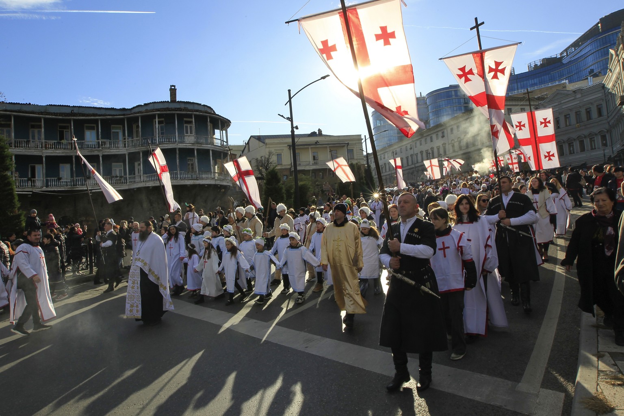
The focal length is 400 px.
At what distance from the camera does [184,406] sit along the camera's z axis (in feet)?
13.2

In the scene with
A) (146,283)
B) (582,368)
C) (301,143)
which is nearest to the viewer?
(582,368)

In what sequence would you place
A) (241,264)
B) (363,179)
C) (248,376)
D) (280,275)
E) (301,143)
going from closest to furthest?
1. (248,376)
2. (241,264)
3. (280,275)
4. (363,179)
5. (301,143)

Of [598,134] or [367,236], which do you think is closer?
[367,236]

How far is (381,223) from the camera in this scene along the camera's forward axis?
48.6 ft

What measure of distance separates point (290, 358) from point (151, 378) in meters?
1.66

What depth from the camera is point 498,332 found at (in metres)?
5.32

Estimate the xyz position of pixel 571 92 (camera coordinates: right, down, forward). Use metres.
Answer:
(38.14, -17.05, 59.09)

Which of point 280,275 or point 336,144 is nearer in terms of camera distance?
point 280,275

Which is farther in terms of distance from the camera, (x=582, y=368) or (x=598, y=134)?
(x=598, y=134)

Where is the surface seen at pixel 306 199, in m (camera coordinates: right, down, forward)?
(-0.44, -0.62, 29.83)

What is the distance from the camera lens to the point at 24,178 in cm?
3156

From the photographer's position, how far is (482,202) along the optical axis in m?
7.62

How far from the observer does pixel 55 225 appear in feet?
49.3

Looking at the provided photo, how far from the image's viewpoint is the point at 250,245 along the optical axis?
975 centimetres

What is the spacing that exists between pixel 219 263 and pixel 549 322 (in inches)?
263

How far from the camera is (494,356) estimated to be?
4.56m

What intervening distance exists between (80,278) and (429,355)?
44.4 ft

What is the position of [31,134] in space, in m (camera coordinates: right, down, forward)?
(-23.00, -6.05, 33.00)

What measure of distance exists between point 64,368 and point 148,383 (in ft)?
5.15

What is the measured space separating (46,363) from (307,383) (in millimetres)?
3868

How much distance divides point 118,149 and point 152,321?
3062 cm

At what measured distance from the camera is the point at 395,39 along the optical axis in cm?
514
